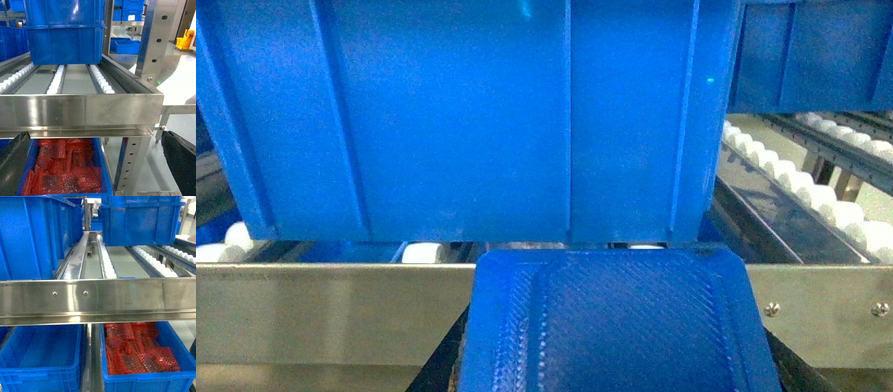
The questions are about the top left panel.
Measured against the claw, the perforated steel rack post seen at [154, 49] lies right.
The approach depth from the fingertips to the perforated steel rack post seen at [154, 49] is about 0.330 m.
